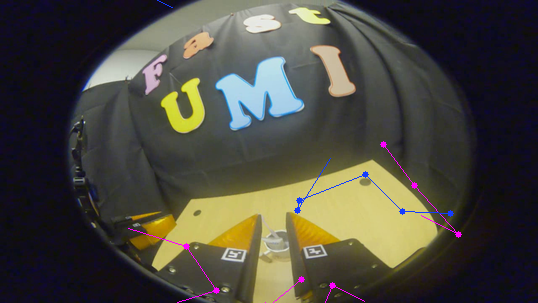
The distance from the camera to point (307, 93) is 47.9 cm.
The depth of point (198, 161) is 68.5 cm.
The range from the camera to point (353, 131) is 54.1 cm.
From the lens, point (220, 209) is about 64.5 cm away.
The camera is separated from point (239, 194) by 73.9 cm.
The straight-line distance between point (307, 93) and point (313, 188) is 45.8 cm.
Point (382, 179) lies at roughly 43.3 cm from the camera.
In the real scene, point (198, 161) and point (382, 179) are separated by 89.6 cm, point to point.
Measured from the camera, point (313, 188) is 57.7 cm away.
